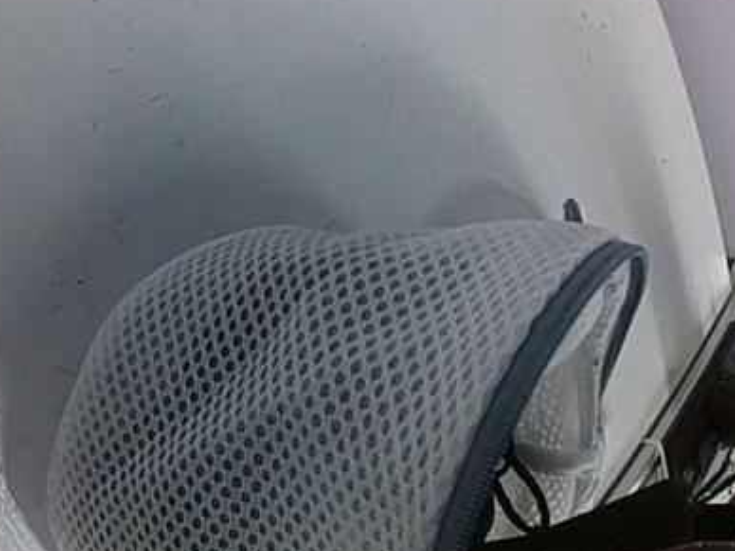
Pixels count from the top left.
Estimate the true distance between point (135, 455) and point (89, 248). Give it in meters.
0.086 meters
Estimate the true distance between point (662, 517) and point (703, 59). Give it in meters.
0.523 meters
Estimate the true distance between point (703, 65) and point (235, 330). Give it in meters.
0.563 meters
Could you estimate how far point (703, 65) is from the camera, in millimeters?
534 millimeters
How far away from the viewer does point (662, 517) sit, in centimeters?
15.0 centimeters
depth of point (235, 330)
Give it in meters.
0.146 meters
